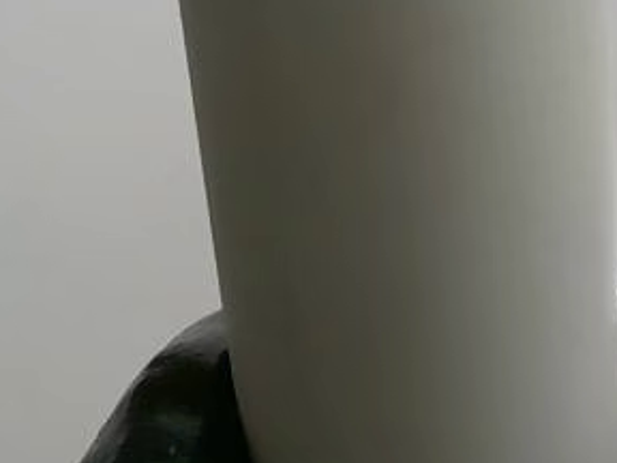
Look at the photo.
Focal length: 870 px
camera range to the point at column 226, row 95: 0.063 m
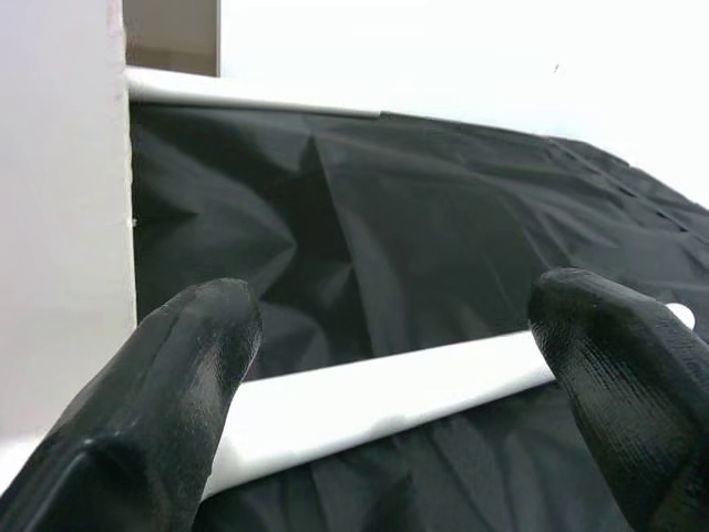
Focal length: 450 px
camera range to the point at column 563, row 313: 0.088 m
